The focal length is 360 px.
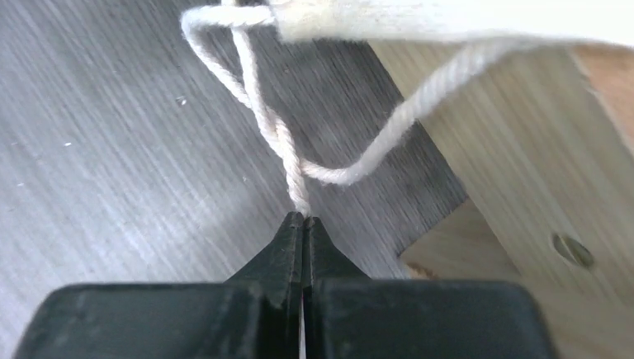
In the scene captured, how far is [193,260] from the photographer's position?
163mm

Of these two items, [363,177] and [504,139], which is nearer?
[504,139]

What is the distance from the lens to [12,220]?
0.150 metres

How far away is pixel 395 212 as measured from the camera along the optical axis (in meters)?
0.178

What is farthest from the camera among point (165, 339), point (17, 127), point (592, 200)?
point (17, 127)

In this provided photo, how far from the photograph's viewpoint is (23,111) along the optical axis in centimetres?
15.1

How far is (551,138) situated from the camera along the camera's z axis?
0.223 feet

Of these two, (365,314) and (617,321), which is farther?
(617,321)

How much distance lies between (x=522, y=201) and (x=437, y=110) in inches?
1.20

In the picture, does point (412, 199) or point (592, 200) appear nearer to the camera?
point (592, 200)

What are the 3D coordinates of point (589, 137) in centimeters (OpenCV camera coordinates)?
(4.6, -0.7, 6.1)

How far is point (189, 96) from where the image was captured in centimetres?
16.3

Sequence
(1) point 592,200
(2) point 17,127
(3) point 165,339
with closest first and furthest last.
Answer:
(3) point 165,339
(1) point 592,200
(2) point 17,127

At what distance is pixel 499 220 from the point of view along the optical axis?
0.329 ft

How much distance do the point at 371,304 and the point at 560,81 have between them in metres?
0.052

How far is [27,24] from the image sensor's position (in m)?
0.152

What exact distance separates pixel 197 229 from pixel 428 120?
114mm

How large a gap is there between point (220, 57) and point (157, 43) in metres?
0.028

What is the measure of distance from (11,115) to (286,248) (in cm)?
14.0

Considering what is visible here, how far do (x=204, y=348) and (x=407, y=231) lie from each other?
159mm

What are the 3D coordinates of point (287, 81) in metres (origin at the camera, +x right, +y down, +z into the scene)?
(-0.014, -0.047, 0.170)

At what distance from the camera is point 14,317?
5.91 inches

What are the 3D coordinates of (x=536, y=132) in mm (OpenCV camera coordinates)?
(43, -9, 70)
